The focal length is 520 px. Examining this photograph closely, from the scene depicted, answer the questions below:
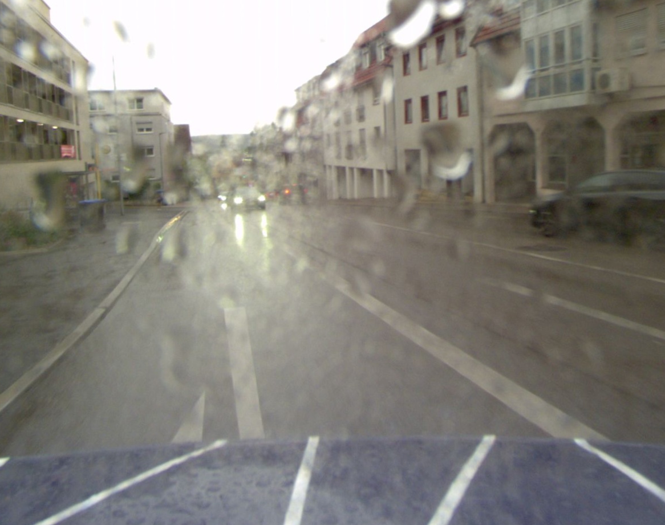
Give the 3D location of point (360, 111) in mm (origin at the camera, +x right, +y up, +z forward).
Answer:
(2010, 11014, 36647)

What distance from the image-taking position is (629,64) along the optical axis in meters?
15.0

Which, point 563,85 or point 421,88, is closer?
point 563,85

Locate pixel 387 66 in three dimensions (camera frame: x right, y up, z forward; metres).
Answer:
(3.19, 11.37, 28.83)

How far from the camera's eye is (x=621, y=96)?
1530 centimetres

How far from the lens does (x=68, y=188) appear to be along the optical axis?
82.3ft

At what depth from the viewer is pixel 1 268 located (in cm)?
1104

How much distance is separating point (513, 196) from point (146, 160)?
4700cm

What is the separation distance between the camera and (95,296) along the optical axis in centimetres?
806

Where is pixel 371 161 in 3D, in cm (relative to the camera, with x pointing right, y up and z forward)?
(267, 710, 3538)

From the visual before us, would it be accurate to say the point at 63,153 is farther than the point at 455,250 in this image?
Yes

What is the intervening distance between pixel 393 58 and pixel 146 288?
87.0 feet

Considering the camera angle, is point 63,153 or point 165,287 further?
point 63,153

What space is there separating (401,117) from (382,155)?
404 centimetres

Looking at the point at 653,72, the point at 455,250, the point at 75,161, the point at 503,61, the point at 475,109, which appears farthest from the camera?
the point at 75,161

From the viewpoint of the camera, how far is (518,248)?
10784mm

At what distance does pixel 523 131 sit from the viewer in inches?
880

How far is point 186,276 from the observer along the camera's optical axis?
9.48 meters

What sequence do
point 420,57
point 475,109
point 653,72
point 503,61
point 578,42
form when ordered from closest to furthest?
point 653,72
point 578,42
point 503,61
point 475,109
point 420,57

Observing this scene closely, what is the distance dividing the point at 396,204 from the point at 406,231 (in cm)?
1477

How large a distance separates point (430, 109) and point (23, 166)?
21919 mm

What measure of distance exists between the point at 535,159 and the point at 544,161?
13.0 feet

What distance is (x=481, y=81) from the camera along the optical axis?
21.6m
